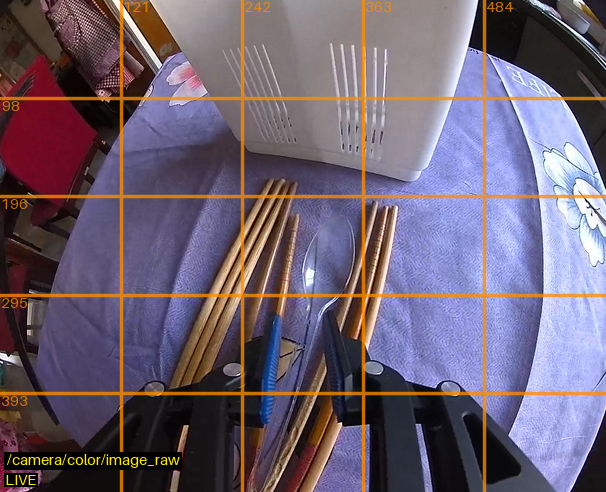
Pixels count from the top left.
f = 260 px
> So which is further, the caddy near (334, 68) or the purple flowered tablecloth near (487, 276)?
The purple flowered tablecloth
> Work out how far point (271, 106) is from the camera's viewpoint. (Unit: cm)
Around 12.9cm
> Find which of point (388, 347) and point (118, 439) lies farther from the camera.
Point (388, 347)
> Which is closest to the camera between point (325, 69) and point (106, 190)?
Point (325, 69)
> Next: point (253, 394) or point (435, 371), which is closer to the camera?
Point (253, 394)
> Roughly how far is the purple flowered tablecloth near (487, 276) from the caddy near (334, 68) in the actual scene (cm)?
Around 14.4cm
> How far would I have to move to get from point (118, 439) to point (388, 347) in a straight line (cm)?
Around 13.1cm
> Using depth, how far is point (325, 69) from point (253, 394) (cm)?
Around 12.8cm
